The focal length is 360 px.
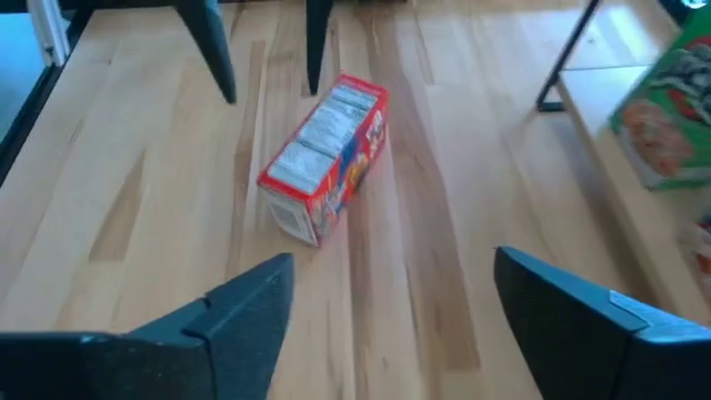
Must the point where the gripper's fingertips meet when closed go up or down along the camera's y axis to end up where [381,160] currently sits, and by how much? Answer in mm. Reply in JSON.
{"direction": "up", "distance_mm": 56}

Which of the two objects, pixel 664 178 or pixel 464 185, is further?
pixel 464 185

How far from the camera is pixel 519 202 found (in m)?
0.312

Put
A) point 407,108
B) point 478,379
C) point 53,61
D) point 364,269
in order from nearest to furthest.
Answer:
point 478,379, point 364,269, point 407,108, point 53,61

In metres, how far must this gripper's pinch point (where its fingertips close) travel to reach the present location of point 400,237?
0.189

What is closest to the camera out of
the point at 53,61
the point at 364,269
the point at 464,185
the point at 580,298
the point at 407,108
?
the point at 580,298

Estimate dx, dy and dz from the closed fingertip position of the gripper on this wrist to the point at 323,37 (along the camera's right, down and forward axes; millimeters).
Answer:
(-32, -109, 90)

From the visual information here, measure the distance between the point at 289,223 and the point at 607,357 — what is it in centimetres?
23.6

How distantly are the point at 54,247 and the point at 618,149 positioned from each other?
46.4 centimetres

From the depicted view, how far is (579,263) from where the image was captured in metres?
0.283

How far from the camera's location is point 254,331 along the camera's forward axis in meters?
0.077

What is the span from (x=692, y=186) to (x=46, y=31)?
24.95 inches

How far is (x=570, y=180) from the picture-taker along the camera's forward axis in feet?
1.061

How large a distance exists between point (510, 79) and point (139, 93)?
0.401m

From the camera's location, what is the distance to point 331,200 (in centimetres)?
27.0

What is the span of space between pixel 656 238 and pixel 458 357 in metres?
0.159

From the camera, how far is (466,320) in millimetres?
263

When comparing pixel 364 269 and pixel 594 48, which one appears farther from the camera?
pixel 594 48

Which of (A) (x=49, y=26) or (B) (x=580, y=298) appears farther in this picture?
(A) (x=49, y=26)

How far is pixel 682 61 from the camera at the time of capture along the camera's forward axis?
0.226 m

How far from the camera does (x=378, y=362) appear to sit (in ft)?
0.816

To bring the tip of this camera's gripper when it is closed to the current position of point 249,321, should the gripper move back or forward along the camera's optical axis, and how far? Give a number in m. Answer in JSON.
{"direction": "back", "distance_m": 0.035}

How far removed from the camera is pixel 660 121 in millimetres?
247

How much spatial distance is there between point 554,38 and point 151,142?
46.1cm

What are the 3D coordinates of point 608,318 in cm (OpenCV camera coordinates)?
(4.4, 2.1, 6.3)

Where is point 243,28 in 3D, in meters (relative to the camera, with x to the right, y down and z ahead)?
(-0.146, -0.212, 0.439)

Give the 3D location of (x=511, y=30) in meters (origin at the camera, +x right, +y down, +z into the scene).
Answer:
(0.180, -0.206, 0.432)
